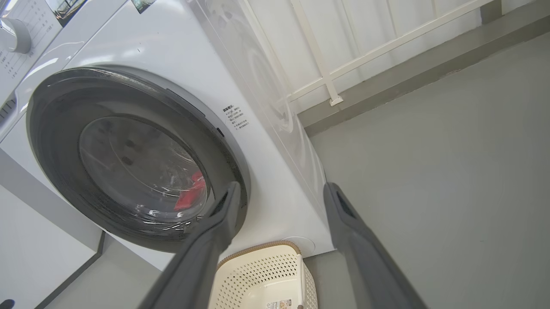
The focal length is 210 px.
[request] Estimate depth: the spot at pixel (x=296, y=43). [cm]
[reply] 115.6
[request] Could you check which is nearer to the camera, the spot at pixel (x=426, y=228) or the spot at pixel (x=359, y=25)?
[reply] spot at pixel (x=426, y=228)
[request] Quick one: the spot at pixel (x=497, y=77) or the spot at pixel (x=63, y=277), which is farther out from the camera?
[reply] spot at pixel (x=63, y=277)
